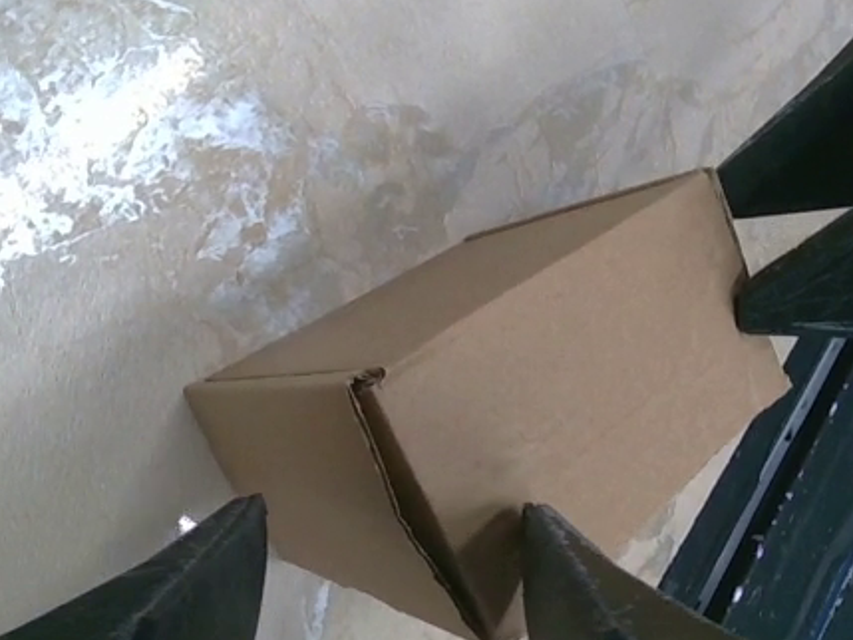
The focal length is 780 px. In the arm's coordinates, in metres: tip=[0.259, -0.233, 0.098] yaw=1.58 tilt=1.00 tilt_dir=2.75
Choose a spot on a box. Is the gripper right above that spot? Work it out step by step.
Box: pixel (561, 362)
Spot straight below the gripper: (391, 515)
Error right in the picture ≈ 0.033 m
Error up in the picture ≈ 0.030 m
Picture right, in the arm's axes = (cos(yaw), sin(yaw)) = (cos(1.58), sin(1.58)) = (-0.009, 1.000)
Picture up, in the arm's axes = (-sin(yaw), cos(yaw)) = (-1.000, -0.009)
Move = error right × picture right + error up × picture up = 0.033 × (-0.009, 1.000) + 0.030 × (-1.000, -0.009) = (-0.030, 0.033) m
Target = tip + move = (0.259, -0.233) + (-0.030, 0.033) = (0.229, -0.200) m
Length of the move = √((-0.030)² + 0.033²) = 0.045 m
Lined up (within 0.02 m)? 0.045 ≥ 0.02, so no
